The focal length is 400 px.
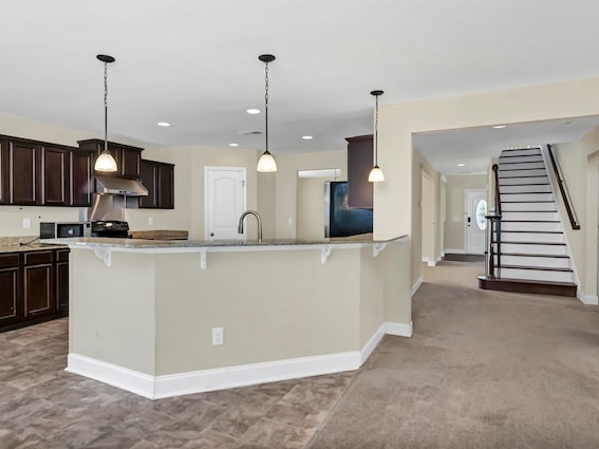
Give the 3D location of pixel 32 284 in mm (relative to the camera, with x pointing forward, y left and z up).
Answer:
(4351, 2993, -675)

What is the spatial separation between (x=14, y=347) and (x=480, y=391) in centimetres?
408

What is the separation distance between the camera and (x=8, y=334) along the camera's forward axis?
13.3 feet

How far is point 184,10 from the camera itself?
7.52 feet

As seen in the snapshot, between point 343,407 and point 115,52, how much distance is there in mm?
2952

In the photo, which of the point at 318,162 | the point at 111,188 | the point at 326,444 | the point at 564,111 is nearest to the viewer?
the point at 326,444

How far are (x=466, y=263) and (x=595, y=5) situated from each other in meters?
8.07

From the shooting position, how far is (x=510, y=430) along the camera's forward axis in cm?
234

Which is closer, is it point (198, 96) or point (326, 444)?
point (326, 444)

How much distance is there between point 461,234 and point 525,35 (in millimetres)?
9600

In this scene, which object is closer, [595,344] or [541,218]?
[595,344]

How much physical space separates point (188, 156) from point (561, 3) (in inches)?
219

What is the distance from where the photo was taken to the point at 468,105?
3.84m

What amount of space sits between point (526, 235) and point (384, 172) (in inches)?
174

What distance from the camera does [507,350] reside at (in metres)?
3.76

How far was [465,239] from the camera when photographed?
11.5 m

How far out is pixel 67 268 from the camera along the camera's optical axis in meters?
4.74

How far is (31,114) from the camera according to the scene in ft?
14.8

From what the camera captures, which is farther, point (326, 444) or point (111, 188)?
point (111, 188)

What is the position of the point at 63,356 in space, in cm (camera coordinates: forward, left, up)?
(345, 208, -117)

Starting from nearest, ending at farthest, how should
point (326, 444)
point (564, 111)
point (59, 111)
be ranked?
point (326, 444), point (564, 111), point (59, 111)

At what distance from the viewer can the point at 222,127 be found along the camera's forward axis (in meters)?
5.29

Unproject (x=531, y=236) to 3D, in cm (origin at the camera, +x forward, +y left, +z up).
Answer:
(717, -414, -21)
